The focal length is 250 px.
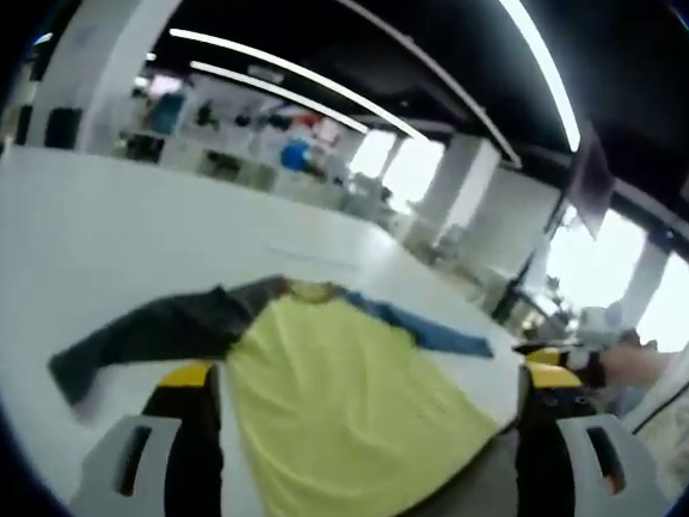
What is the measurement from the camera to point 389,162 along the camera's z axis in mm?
6715

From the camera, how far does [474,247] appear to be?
4832 millimetres

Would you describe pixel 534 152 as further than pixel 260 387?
Yes

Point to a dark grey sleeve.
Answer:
(142, 334)

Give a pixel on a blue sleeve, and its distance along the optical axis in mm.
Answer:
(423,326), 564 mm

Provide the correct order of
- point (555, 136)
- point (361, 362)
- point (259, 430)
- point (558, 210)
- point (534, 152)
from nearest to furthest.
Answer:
point (259, 430), point (361, 362), point (558, 210), point (555, 136), point (534, 152)

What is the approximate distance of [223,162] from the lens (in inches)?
169.53

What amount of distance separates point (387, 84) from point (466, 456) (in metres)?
4.997

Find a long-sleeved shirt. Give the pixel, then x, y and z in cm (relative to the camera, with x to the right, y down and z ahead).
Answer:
(345, 400), at (-0.2, 18.2, 29.0)

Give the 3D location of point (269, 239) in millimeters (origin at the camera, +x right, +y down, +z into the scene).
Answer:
(-204, -52, 668)

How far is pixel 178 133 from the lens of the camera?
172.1 centimetres

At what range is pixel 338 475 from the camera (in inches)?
7.33

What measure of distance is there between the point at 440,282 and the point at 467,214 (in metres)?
4.033

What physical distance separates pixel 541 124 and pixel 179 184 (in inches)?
161.79

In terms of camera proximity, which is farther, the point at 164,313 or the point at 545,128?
the point at 545,128

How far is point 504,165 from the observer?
14.530ft

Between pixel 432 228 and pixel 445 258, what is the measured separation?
2.145 ft

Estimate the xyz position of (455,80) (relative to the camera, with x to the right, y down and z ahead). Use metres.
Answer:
(1.422, -2.406, 2.552)

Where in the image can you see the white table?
(105, 245)

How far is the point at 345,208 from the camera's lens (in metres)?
2.806

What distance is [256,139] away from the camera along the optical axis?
219.2cm
